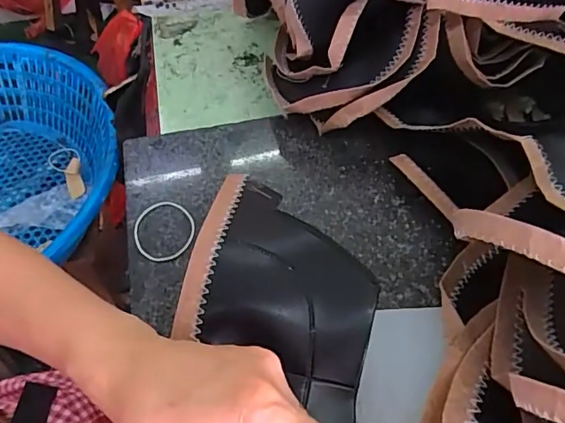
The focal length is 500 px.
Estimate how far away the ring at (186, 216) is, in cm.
43.1
